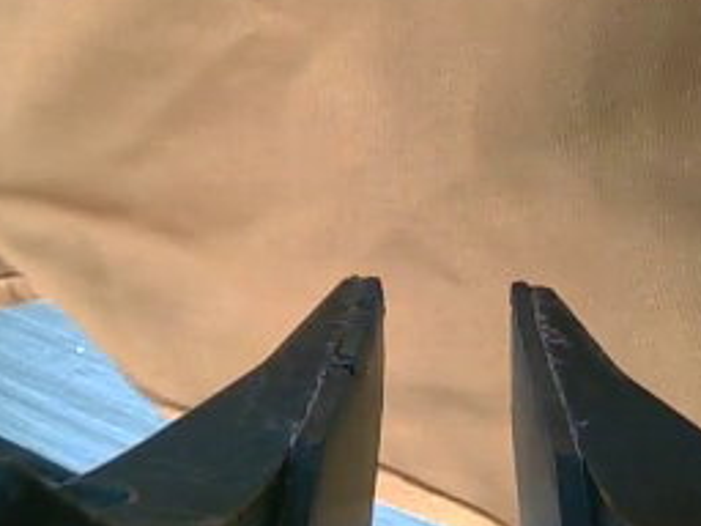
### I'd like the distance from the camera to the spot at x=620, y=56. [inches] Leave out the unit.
5.8

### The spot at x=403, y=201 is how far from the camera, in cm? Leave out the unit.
18.5

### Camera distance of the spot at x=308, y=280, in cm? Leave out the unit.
21.1

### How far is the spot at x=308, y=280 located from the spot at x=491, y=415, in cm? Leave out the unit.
4.4

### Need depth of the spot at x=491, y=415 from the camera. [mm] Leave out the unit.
207

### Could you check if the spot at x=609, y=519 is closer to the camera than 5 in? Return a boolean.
true

